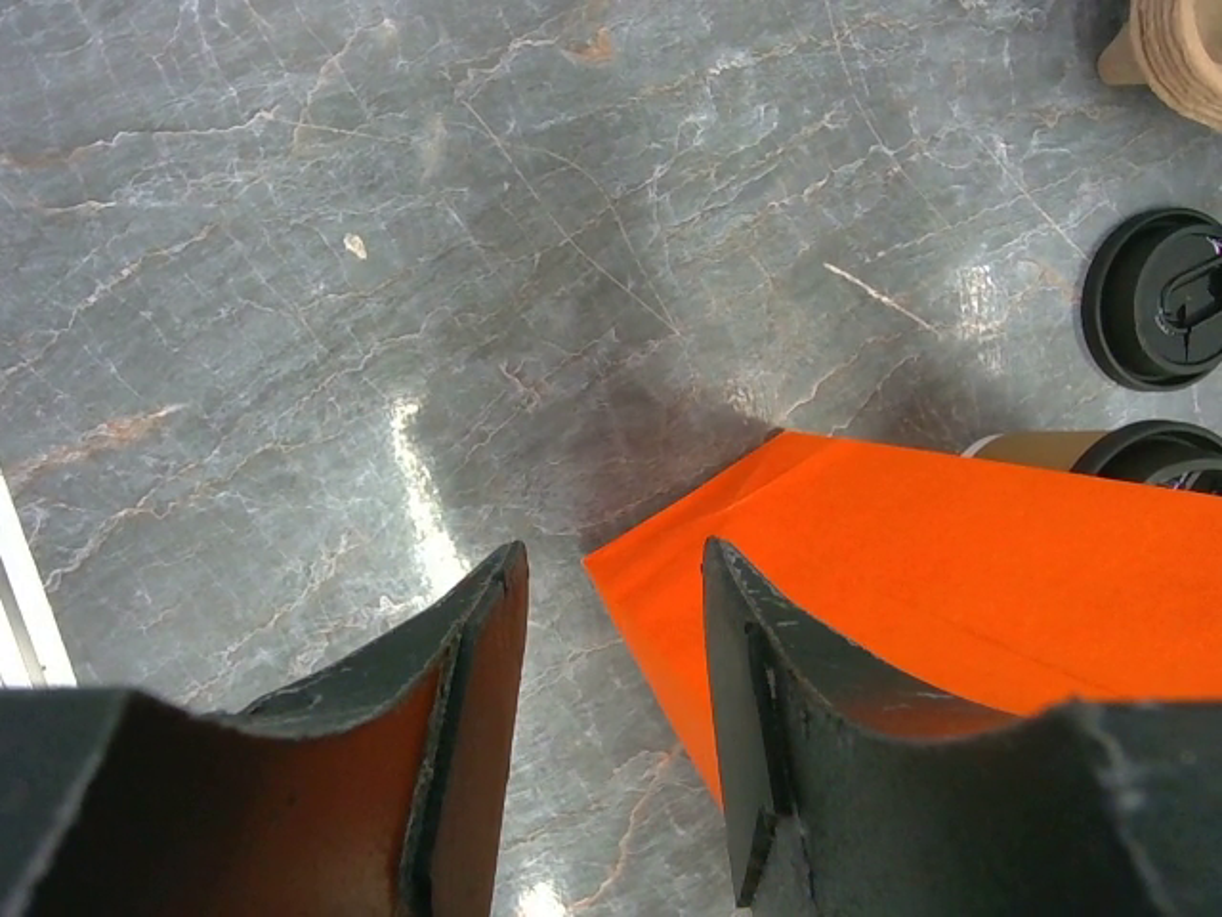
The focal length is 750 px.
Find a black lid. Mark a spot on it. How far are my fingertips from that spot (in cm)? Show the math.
Where the fingertips would meet: at (613, 554), depth ≈ 14.9 cm
Black lid: at (1152, 297), depth ≈ 35.0 cm
Ahead = object depth - fingertip depth = 35.0 - 14.9 = 20.1 cm
Right of the fingertips ≈ 25.2 cm
Down from the fingertips ≈ -9.6 cm
Total distance = √(ahead² + right² + down²) = √(20.1² + 25.2² + (-9.6)²) = 33.6 cm
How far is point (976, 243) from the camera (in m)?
0.349
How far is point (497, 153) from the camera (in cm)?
30.3
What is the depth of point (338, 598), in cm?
31.6
